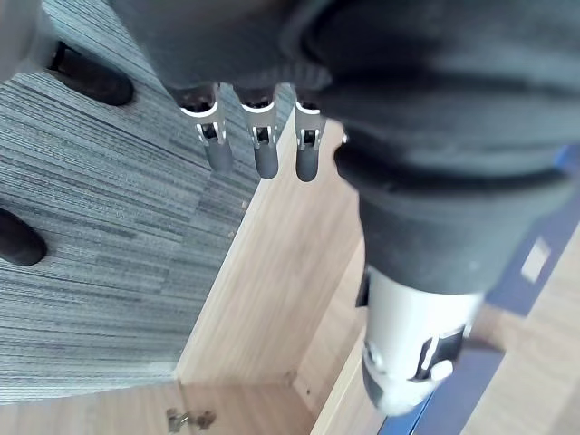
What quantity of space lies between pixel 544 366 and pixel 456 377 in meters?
0.143

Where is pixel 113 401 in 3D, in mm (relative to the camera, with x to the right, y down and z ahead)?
(-394, 378, 579)

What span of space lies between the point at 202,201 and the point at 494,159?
0.641 m

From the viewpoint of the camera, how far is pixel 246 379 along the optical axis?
762 mm

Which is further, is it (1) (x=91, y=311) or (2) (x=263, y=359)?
(2) (x=263, y=359)

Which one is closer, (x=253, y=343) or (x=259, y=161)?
(x=259, y=161)

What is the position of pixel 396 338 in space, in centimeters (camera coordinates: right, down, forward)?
(2.1, 2.4, 5.8)

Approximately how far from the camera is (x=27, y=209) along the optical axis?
1.568 ft

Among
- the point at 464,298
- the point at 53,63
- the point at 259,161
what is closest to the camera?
the point at 464,298

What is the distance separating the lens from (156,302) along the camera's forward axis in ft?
2.120

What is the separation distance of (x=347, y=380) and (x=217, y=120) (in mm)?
338

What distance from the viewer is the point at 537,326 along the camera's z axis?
47.9 centimetres

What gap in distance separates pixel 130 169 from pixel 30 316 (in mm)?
349

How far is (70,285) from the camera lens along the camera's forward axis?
54.7 centimetres

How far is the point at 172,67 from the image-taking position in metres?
0.064

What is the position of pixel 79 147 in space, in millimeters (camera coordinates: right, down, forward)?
(-392, -138, 489)

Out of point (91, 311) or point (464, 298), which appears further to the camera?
point (91, 311)

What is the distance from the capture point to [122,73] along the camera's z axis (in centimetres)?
48.3

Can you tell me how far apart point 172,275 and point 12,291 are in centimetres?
27.7

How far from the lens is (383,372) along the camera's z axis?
61 millimetres

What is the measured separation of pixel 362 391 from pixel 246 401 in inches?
19.09

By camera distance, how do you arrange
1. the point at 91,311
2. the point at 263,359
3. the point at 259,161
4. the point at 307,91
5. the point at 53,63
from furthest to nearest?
1. the point at 263,359
2. the point at 91,311
3. the point at 53,63
4. the point at 259,161
5. the point at 307,91

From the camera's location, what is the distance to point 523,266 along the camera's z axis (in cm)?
39.1
